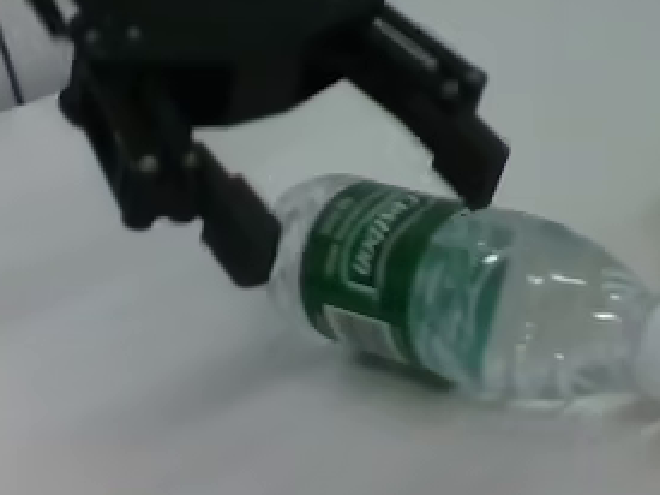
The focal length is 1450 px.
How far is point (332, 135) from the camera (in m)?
0.733
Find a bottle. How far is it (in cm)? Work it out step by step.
Pixel: (490, 299)
Endpoints: (482, 403), (522, 213)
Size in the image = sqrt((522 - 482)^2 + (403 - 213)^2) = 194 px
Real size: about 6.4 cm
Distance = focal length * real size / size in the image = 1450 * 6.4 / 194 = 47.8 cm
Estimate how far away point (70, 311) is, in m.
0.607
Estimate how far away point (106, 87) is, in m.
0.365
